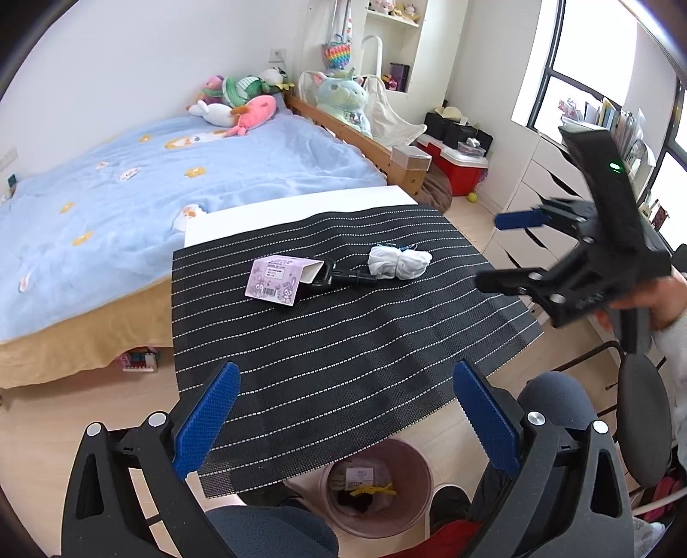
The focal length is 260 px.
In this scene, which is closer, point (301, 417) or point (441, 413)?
point (301, 417)

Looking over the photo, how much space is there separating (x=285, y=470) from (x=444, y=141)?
1.75m

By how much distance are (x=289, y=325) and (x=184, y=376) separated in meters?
0.12

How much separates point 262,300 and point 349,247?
0.13 m

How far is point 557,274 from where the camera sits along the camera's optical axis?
12.8cm

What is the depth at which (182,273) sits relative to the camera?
0.930 feet

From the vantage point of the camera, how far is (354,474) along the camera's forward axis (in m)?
0.51

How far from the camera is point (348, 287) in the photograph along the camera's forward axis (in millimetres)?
299

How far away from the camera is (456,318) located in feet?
0.95

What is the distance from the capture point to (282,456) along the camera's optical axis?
6.95 inches

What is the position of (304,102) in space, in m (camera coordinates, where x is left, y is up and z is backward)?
(0.187, 0.841, -0.951)

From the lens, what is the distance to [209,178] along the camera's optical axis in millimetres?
585

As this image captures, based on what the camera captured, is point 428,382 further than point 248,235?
No

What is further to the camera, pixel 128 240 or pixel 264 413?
pixel 128 240

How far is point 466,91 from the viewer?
4.243 feet

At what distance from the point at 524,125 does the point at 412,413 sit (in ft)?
6.14

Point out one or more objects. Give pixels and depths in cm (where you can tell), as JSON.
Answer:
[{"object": "white crumpled wad", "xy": [399, 263], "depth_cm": 28.8}, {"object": "red box", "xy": [460, 172], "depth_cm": 139.5}, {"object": "pink trash bin", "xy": [376, 489], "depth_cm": 48.8}, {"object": "dark office chair", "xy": [644, 412]}, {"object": "blue blanket", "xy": [150, 185], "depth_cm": 55.6}, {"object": "black striped mat", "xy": [344, 335], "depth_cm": 25.8}]

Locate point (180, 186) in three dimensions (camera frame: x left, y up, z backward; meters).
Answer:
(0.430, 0.271, -0.548)
